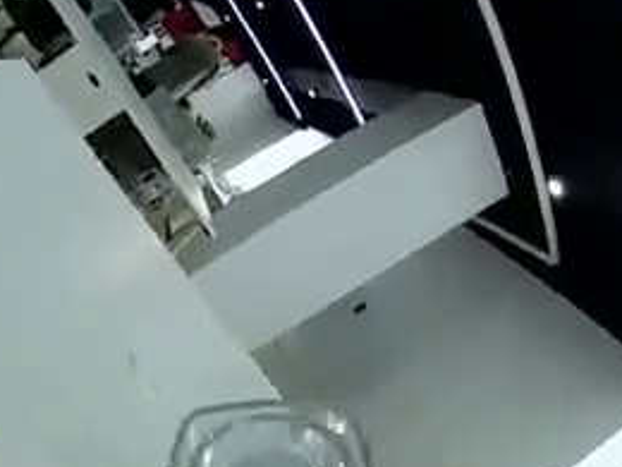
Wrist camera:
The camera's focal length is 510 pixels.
Check which of the point at (x=127, y=317) and the white table at (x=37, y=243) is farther from the camera.
A: the point at (x=127, y=317)
B: the white table at (x=37, y=243)
-> A: the point at (x=127, y=317)
Find out if the point at (x=419, y=353) is farther than 4.2 m from the camera
A: No
B: Yes
-> A: No
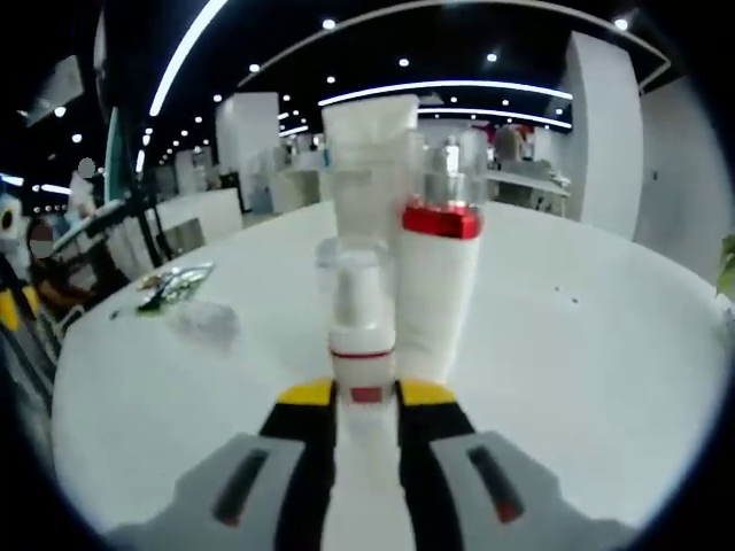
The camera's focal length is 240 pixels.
Check which of the tall white tube at (x=368, y=149) and the point at (x=188, y=378) is farther from the camera.
A: the point at (x=188, y=378)
B: the tall white tube at (x=368, y=149)
-> A: the point at (x=188, y=378)
Find out if the small white bottle at (x=362, y=340) is farther than 0.066 m from the camera
A: No
B: Yes
-> B: Yes
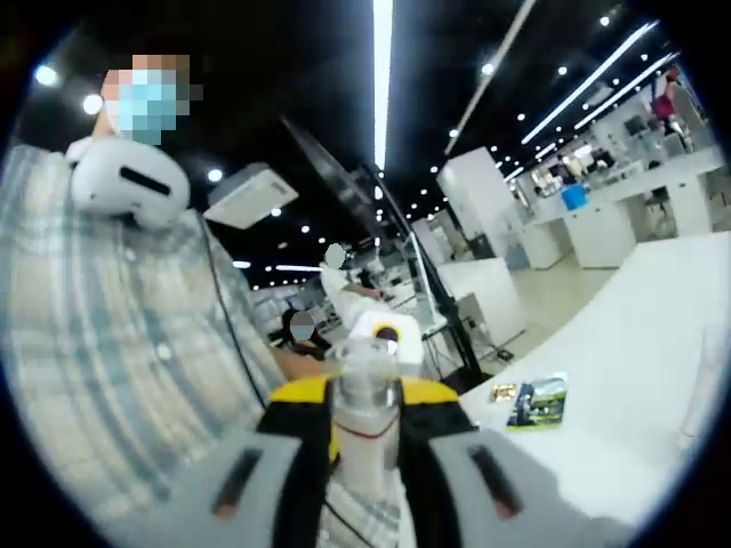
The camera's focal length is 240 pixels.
Check which of the green printed packet at (x=538, y=403) and the point at (x=511, y=255) is farther from the camera.
A: the point at (x=511, y=255)
B: the green printed packet at (x=538, y=403)
-> A: the point at (x=511, y=255)
Find out if the point at (x=242, y=134) is farther than 0.8 m from the camera
A: No
B: Yes
-> B: Yes
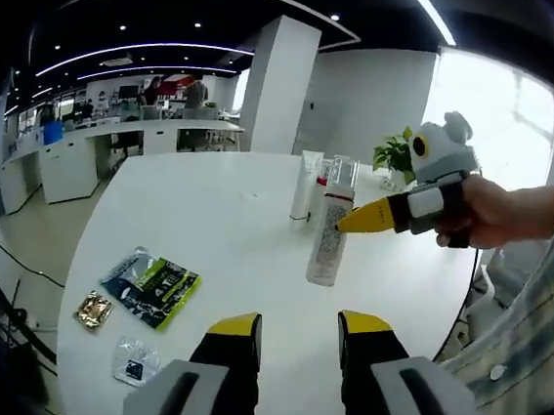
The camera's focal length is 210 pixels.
Check which of the white table at (x=199, y=217) and the point at (x=184, y=174) is farther from the camera.
A: the white table at (x=199, y=217)
B: the point at (x=184, y=174)
-> B: the point at (x=184, y=174)
Find out if the green-and-black packet at (x=155, y=285) is farther than 0.1 m from the camera
A: Yes
B: No
-> A: Yes
